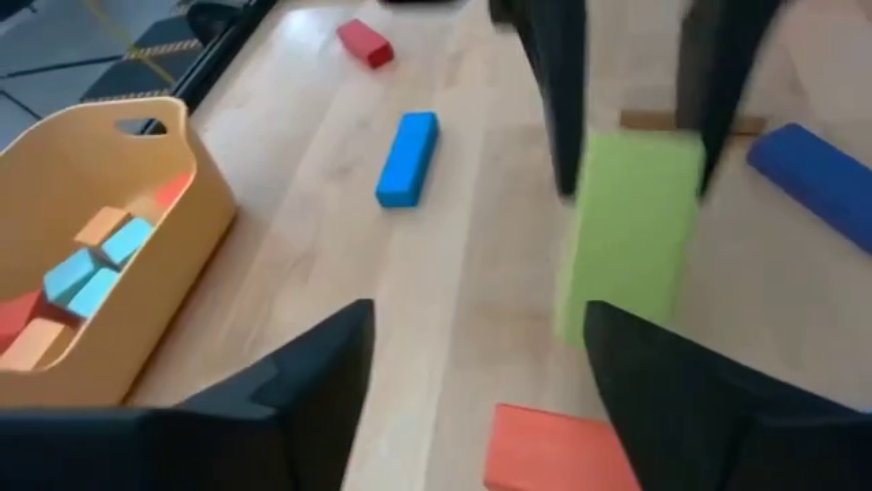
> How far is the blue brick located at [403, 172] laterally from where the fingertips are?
Left 33 millimeters.
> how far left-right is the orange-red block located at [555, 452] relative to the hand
Right 30 millimeters.
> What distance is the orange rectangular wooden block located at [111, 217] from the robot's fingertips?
Approximately 305 millimeters.
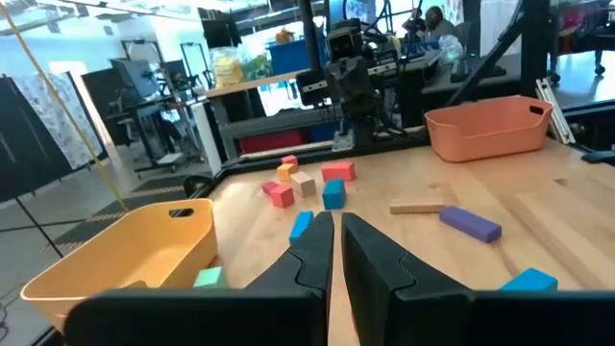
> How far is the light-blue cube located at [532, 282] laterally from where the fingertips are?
Right 192 millimeters.
